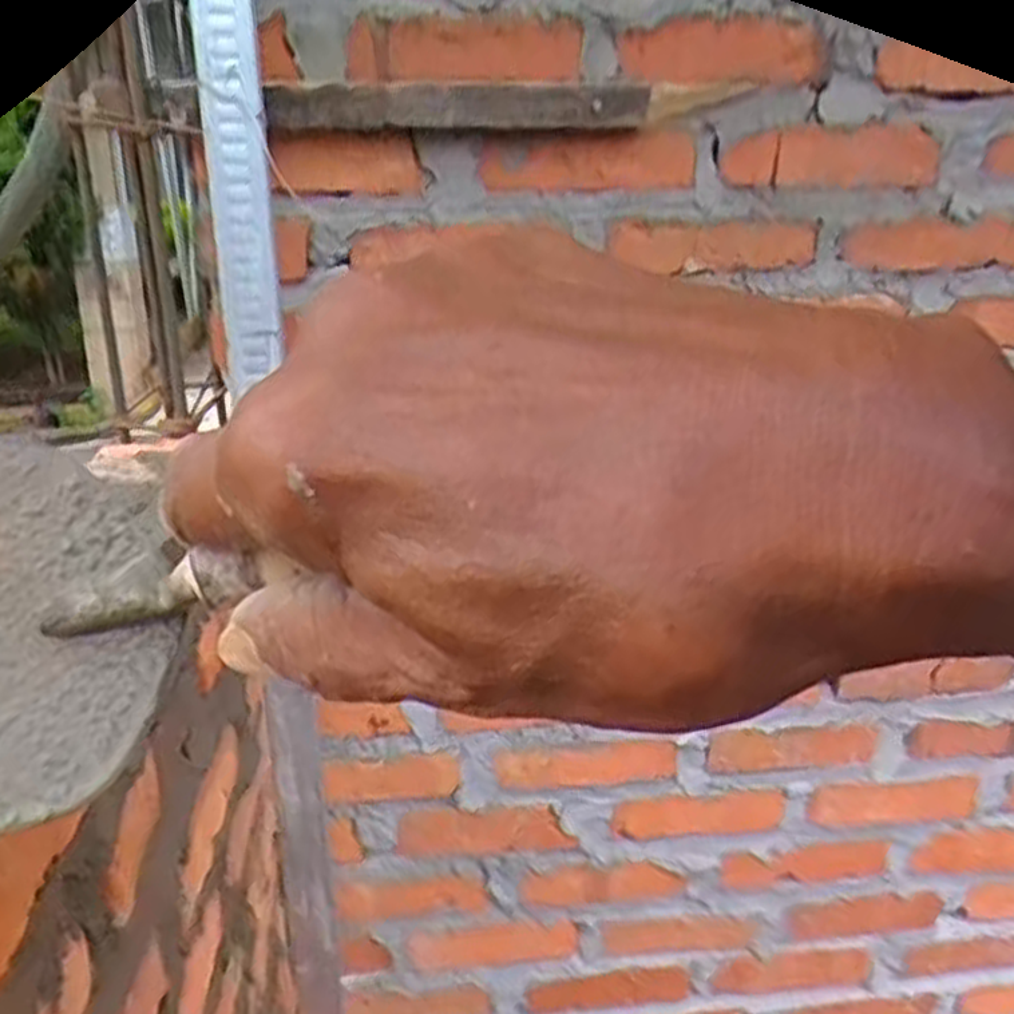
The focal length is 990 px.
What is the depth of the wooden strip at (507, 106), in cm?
65.2
